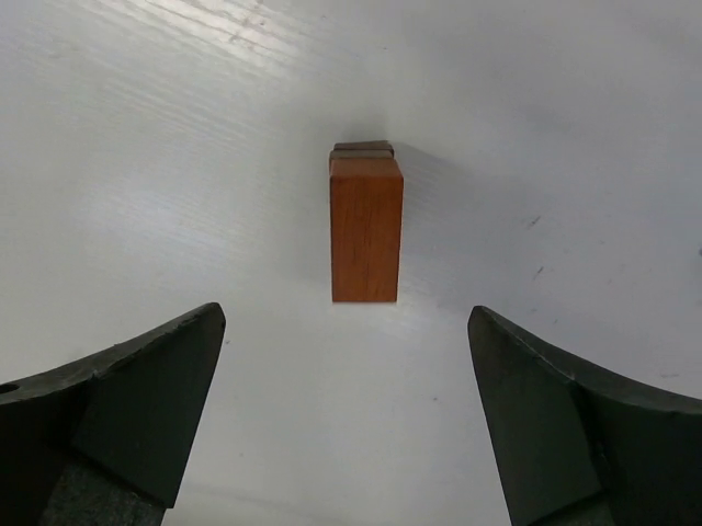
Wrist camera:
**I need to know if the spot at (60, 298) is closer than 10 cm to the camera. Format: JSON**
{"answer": false}

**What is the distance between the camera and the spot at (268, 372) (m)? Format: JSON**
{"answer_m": 0.307}

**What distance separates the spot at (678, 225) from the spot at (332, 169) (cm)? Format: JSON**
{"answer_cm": 22.6}

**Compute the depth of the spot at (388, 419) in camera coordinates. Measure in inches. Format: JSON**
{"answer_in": 13.1}

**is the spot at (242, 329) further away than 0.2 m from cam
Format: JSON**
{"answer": true}

